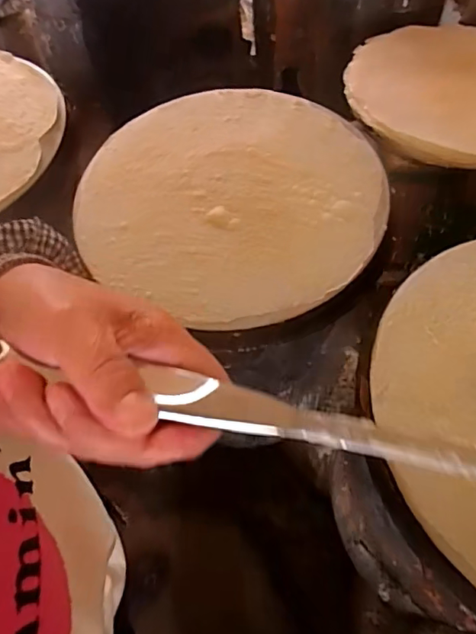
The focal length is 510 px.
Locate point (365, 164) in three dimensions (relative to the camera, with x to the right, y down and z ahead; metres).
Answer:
(0.166, -0.199, 0.624)

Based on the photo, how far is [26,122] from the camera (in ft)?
2.323

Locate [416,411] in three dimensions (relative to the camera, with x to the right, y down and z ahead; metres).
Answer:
(0.166, 0.085, 0.473)

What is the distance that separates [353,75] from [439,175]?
0.283 m

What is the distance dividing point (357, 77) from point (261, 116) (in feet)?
1.342

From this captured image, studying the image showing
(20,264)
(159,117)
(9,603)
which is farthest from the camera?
(159,117)

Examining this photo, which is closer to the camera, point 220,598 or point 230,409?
point 230,409

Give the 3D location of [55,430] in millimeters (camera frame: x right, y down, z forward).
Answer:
(-70, 42, 206)

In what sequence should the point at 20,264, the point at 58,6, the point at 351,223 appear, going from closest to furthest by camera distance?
the point at 20,264 → the point at 351,223 → the point at 58,6

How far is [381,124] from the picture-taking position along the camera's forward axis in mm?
881

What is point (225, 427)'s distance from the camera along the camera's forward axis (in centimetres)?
20.8

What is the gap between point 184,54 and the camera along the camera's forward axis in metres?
1.968

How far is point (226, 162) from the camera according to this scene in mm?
639

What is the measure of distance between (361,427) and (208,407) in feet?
0.204

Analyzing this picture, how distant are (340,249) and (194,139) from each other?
26.7cm

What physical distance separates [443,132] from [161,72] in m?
1.493

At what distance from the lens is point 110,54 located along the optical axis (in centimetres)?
193.2

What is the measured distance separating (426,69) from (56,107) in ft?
2.370

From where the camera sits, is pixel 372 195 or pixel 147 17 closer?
pixel 372 195

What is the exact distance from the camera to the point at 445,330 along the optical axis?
1.663 feet

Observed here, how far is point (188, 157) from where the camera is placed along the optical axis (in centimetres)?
65.1

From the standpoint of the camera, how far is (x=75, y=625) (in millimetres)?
344

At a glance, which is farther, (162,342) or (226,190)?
(226,190)
